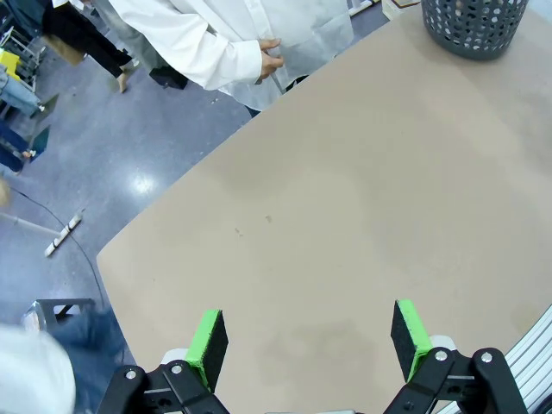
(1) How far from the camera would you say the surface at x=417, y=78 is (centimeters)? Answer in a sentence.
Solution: The distance from the camera to the surface at x=417, y=78 is 48.6 cm.
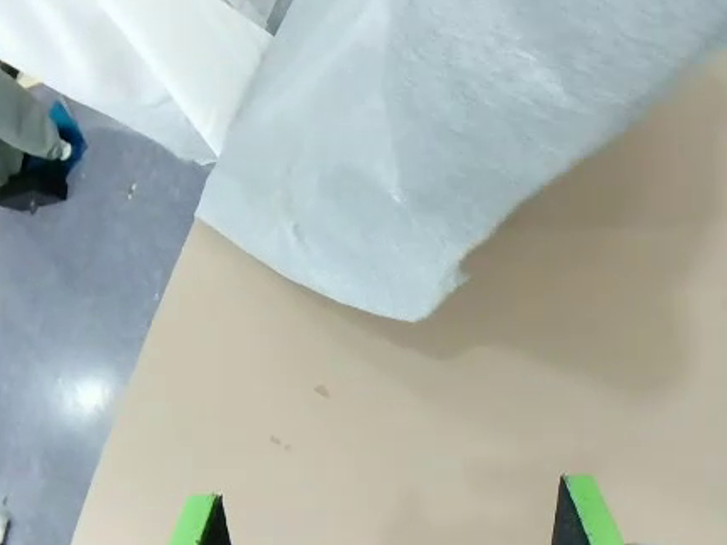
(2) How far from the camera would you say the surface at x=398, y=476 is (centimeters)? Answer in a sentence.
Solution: The distance from the camera to the surface at x=398, y=476 is 42.7 cm.
